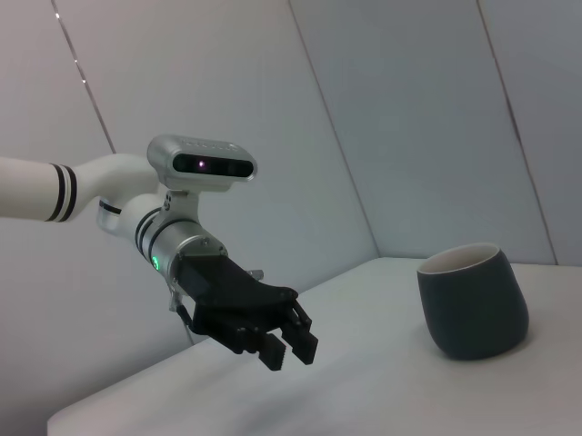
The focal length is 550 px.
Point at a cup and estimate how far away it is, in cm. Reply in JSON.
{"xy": [473, 301], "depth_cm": 49.8}
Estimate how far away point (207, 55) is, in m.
0.905
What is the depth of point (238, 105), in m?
0.926
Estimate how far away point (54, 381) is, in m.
0.808
